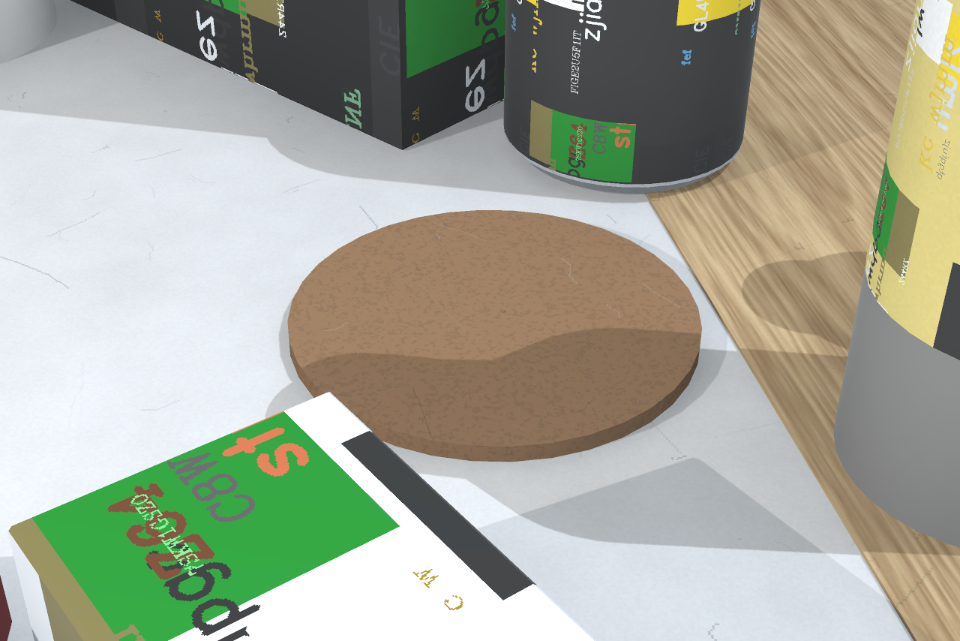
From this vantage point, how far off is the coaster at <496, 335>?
31.2 cm
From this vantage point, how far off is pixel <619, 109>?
35.3 cm
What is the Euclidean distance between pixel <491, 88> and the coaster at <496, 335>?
12.0 cm
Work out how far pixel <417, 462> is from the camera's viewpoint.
28.3 cm
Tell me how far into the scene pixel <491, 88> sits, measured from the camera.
41.0 cm
